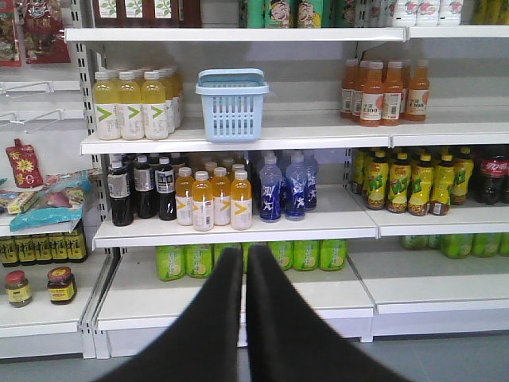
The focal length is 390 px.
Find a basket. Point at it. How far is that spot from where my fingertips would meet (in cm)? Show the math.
Where the fingertips would meet: pixel (245, 273), depth ≈ 12.0 cm
Basket: pixel (232, 107), depth ≈ 95.7 cm
Forward = object depth − fingertip depth = 95.7 − 12.0 = 83.7 cm
Right of the fingertips ≈ -2.9 cm
Down from the fingertips ≈ -19.6 cm
Total distance = √(forward² + right² + down²) = √(83.7² + (-2.9)² + (-19.6)²) = 86.0 cm
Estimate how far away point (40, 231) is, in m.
1.156
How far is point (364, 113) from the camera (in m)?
1.256
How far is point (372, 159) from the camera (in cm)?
124.1
